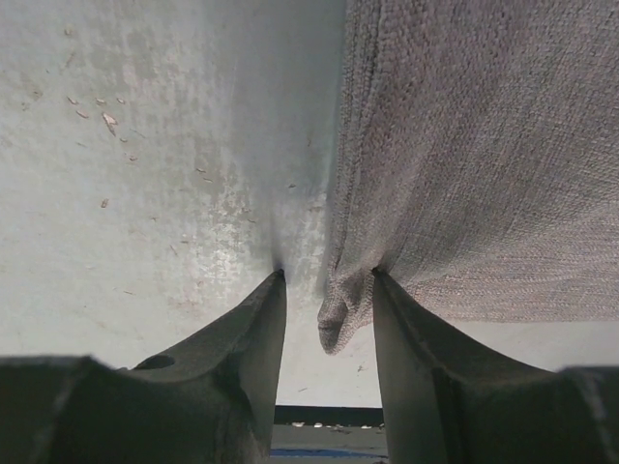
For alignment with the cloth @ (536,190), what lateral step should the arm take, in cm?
Right 5.8 cm
